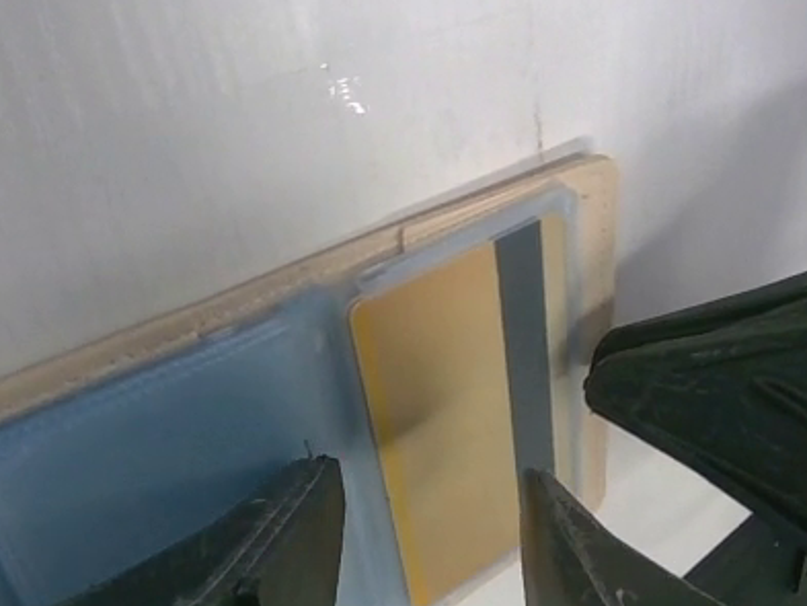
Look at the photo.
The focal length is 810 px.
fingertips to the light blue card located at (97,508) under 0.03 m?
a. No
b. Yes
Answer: a.
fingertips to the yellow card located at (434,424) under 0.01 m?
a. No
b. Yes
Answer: a.
